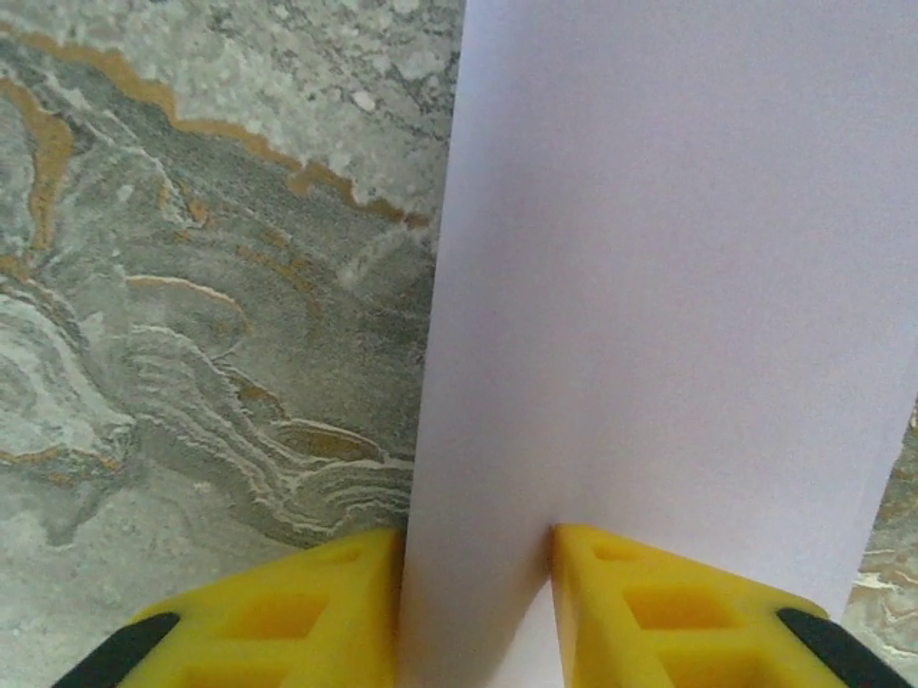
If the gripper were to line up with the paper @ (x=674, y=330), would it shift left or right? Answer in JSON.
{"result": "right"}
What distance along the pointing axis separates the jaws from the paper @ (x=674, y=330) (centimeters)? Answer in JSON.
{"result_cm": 1.2}
